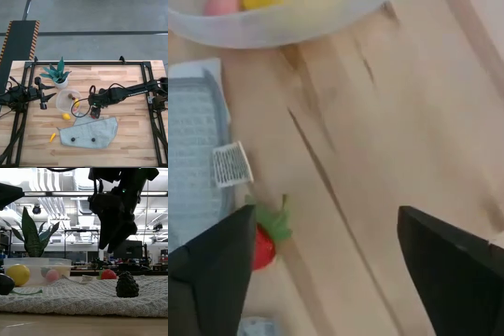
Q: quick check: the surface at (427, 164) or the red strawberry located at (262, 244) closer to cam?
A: the red strawberry located at (262, 244)
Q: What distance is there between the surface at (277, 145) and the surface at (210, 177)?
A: Best guess: 45 mm.
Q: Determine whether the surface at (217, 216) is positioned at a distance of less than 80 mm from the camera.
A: no
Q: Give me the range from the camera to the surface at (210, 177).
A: Estimated at 179 mm.
